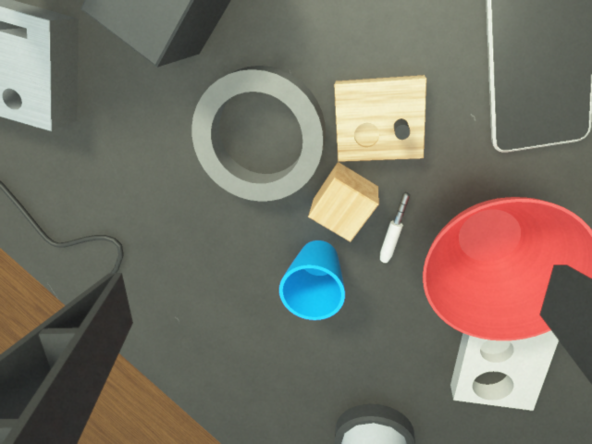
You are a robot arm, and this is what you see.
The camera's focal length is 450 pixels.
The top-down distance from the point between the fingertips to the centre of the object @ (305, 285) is 0.160 m.
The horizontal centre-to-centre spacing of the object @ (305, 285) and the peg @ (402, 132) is 0.147 m.
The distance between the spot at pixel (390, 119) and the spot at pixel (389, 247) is 0.116 m.
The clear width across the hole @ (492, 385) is 0.038 m.
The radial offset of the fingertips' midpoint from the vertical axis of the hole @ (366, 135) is 0.033 m.
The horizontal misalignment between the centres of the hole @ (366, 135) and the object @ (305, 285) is 0.130 m.
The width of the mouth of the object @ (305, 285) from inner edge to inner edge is 0.049 m.
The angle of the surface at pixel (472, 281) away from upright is 33 deg.
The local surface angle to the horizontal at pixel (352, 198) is 0 deg.
